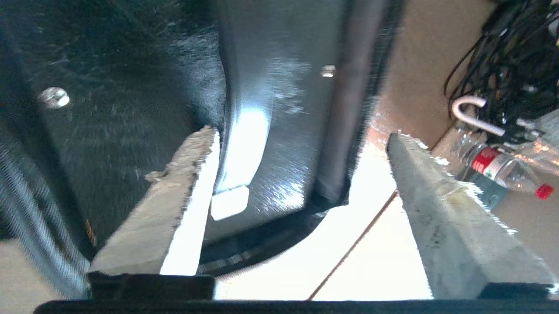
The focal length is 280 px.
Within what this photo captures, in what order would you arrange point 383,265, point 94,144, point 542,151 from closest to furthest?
point 94,144, point 542,151, point 383,265

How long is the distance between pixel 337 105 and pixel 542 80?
0.529 m

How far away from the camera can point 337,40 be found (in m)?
0.316

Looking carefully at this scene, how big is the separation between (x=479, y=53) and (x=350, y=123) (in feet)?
1.164

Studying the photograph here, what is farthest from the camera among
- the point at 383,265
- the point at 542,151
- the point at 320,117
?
the point at 383,265

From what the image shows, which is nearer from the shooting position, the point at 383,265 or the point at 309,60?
the point at 309,60

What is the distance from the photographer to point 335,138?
0.407 metres

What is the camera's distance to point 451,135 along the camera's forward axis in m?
0.682

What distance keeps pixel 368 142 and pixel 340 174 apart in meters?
0.120

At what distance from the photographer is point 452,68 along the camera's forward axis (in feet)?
1.743

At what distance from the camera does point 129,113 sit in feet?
0.769

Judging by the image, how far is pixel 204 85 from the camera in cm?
25.5

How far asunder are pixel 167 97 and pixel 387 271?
92.4cm

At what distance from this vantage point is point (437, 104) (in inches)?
22.66

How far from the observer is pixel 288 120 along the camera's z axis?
342mm

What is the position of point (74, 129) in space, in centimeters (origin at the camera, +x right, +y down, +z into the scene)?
(-16.0, -2.3, 21.8)

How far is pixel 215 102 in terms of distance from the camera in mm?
271

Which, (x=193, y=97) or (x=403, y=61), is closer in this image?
(x=193, y=97)

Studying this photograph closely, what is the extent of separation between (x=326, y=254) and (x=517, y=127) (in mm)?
488

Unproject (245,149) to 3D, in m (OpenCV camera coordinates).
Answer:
(-0.040, -0.011, 0.328)

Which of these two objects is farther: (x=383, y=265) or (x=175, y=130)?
(x=383, y=265)

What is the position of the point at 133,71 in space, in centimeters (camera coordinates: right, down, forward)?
(-11.4, -6.8, 21.7)

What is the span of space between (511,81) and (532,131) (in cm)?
13.0
